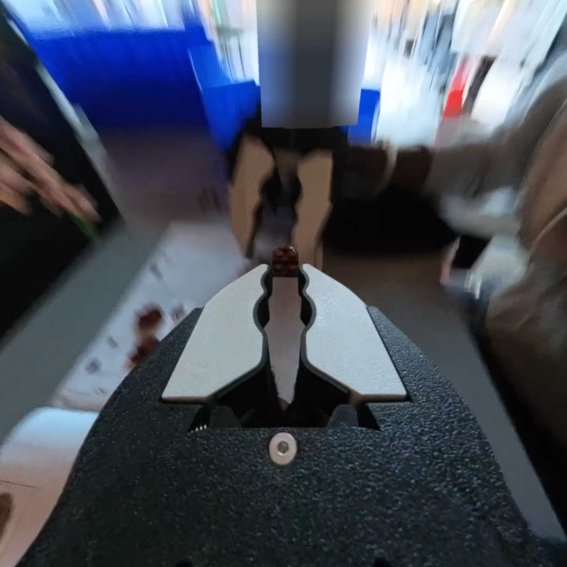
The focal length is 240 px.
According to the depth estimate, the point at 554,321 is 22 centimeters from the camera.
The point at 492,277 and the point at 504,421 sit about 29 centimeters from each other.
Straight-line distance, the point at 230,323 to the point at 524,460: 21 centimeters.
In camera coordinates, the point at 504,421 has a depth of 17 centimeters.
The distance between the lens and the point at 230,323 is 9 centimeters.
